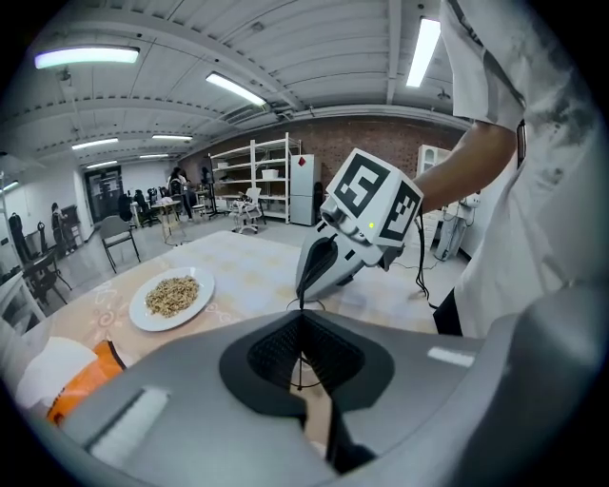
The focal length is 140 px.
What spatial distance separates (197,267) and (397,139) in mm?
3810

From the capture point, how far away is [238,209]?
246.9cm

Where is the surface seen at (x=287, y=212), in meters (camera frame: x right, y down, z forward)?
(-0.281, -0.645, 3.319)

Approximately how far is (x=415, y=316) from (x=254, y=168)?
386.5 cm

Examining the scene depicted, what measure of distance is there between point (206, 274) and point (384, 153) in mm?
3631

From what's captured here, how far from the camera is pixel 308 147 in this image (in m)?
3.175

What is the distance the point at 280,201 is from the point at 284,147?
1.402 metres

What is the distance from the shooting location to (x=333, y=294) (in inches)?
8.75

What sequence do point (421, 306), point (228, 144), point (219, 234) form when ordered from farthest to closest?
1. point (228, 144)
2. point (219, 234)
3. point (421, 306)

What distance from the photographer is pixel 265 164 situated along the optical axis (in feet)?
10.945

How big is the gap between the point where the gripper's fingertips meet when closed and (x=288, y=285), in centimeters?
13.5

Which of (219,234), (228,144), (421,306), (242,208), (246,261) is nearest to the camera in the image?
(421,306)

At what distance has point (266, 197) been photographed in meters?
3.407

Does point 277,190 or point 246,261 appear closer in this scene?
point 246,261

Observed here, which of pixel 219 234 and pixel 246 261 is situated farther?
pixel 219 234

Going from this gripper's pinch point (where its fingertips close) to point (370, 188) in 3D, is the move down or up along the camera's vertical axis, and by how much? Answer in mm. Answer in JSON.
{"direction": "up", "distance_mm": 100}

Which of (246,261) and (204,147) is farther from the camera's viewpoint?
(204,147)

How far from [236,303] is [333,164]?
140.70 inches

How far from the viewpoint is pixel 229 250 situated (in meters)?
0.351

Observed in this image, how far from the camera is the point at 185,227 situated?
9.795ft

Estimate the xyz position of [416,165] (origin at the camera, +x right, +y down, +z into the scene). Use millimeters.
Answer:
(2493, -1586, 2357)

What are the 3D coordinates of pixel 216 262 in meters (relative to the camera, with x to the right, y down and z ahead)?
(-0.188, 0.050, 0.296)

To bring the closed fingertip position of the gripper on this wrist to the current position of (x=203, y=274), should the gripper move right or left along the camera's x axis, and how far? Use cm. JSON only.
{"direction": "left", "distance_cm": 19.1}

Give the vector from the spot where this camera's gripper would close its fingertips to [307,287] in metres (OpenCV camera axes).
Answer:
(0.003, 0.011, 0.077)

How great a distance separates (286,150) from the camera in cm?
277.8

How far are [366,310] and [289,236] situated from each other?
8.237ft

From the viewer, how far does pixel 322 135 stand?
2.952 meters
